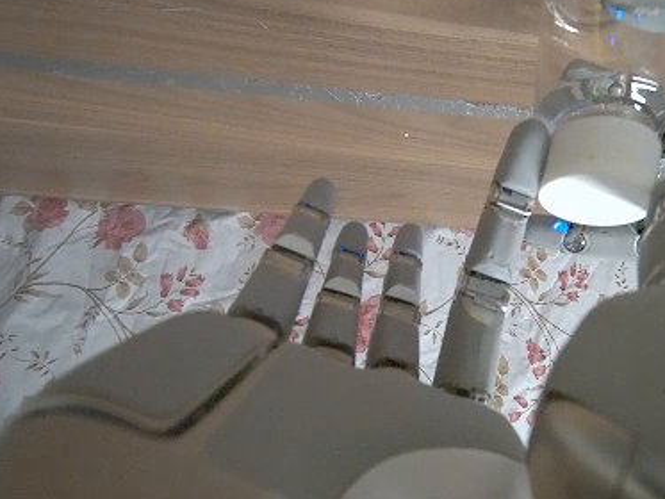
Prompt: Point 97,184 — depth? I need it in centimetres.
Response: 58.1 centimeters

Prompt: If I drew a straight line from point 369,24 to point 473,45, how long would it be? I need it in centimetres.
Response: 7.7 centimeters

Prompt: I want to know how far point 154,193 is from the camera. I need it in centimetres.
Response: 58.9 centimeters

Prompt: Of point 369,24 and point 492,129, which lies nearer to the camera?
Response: point 369,24

